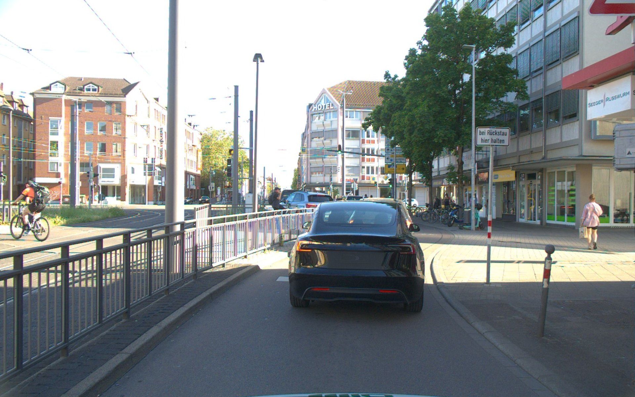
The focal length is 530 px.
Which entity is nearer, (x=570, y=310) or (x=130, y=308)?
(x=130, y=308)

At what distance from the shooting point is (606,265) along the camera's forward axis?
12084 millimetres

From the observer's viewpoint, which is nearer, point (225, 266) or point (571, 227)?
point (225, 266)

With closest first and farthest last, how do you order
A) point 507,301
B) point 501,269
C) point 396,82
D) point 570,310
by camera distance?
point 570,310
point 507,301
point 501,269
point 396,82

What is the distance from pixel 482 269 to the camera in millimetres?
11244

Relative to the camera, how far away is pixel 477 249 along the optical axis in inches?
614

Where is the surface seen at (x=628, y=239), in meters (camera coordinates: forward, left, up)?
(20.86, -11.93, -1.65)

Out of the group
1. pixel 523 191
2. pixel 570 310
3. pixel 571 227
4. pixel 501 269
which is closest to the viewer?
pixel 570 310

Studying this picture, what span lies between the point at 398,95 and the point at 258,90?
73.8ft

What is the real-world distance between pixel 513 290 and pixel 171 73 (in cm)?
694

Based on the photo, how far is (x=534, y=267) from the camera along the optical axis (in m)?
11.5

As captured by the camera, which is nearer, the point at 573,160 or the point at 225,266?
the point at 225,266

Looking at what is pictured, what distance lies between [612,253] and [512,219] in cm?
1894

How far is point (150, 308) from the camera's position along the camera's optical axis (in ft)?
21.7

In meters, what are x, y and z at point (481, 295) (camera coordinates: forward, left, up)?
(8.32, -2.46, -1.49)

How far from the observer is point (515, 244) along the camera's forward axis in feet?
57.6

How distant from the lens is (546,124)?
29.3m

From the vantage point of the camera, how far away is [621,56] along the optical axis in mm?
7947

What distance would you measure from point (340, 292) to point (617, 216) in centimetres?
2382

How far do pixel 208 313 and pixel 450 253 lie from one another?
894cm

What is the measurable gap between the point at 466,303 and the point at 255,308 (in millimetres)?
3007

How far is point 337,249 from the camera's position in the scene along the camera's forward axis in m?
6.58

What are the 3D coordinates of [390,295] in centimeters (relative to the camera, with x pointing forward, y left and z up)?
(661, -84, -118)
